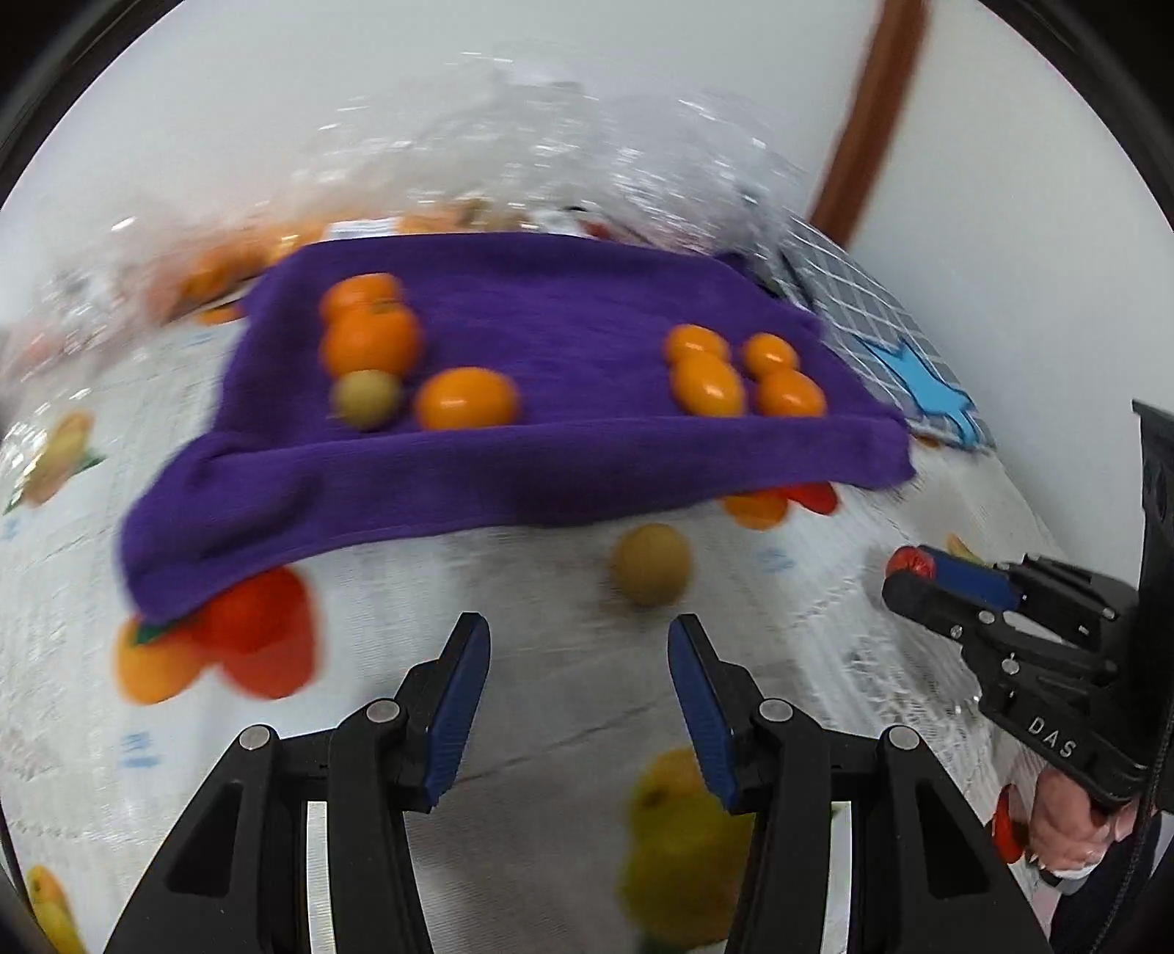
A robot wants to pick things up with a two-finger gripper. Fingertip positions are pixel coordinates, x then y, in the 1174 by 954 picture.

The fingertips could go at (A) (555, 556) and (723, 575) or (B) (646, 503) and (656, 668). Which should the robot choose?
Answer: A

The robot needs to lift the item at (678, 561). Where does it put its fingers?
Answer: [[588, 562], [695, 575]]

